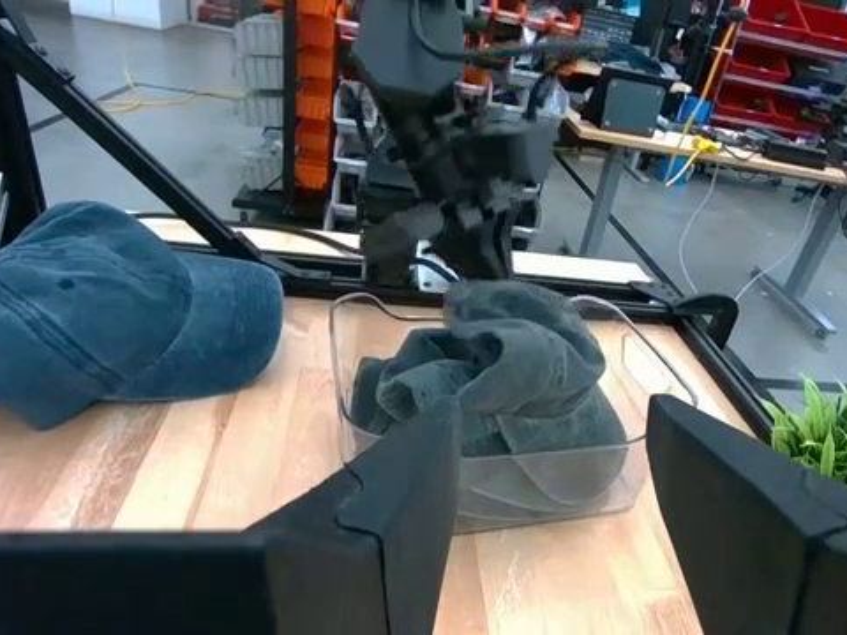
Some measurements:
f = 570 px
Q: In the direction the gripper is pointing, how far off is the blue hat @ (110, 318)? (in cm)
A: 29.4 cm
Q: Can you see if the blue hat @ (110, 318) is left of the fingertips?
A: Yep
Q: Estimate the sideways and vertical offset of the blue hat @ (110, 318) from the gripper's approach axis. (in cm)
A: 29.6 cm to the left and 9.0 cm down
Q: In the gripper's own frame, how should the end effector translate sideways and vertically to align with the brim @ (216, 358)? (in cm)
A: 24.3 cm to the left and 14.1 cm down
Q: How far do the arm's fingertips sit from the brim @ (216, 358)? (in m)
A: 0.436 m
